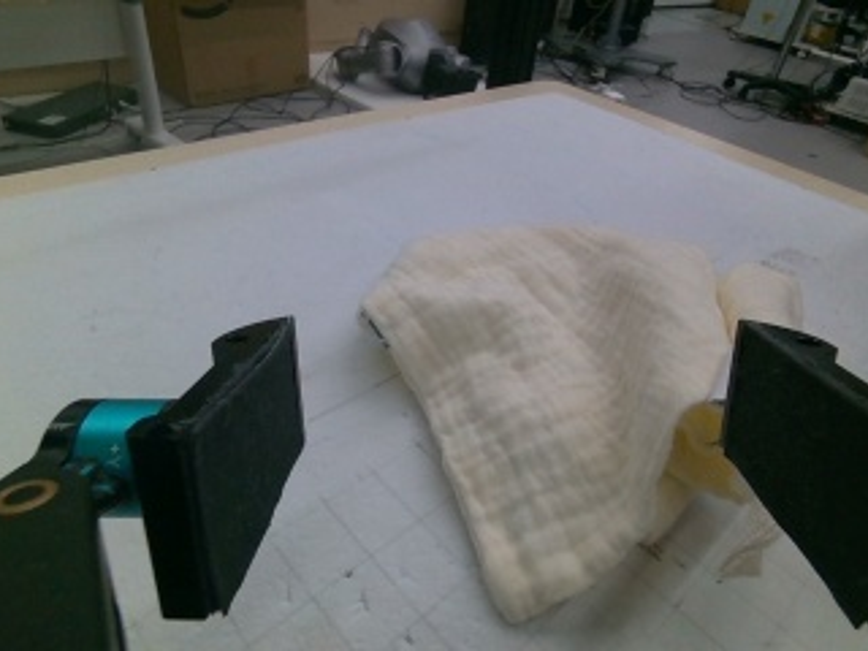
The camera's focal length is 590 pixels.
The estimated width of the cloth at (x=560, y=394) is 10.2cm.
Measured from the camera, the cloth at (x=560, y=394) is 20.3cm away.
